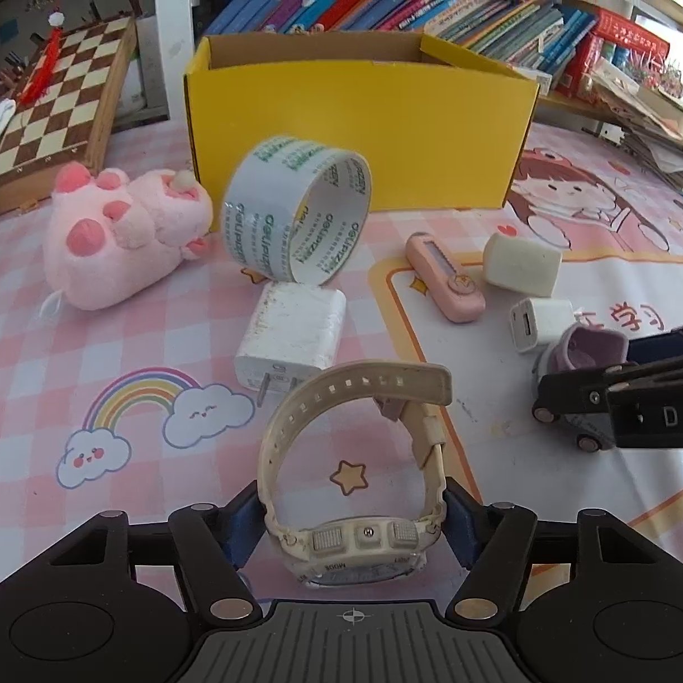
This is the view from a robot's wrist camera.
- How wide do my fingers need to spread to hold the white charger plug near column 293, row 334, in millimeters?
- About 43 millimeters, judging by the image.
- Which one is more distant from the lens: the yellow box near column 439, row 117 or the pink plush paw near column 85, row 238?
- The yellow box is the farther one.
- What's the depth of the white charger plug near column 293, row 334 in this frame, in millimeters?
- Around 185 millimeters.
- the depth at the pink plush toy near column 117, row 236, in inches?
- Close to 7.2 inches.
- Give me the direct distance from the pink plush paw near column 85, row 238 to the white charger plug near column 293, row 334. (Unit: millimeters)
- roughly 117 millimeters
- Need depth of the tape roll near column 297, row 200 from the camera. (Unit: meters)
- 0.175 meters, roughly.
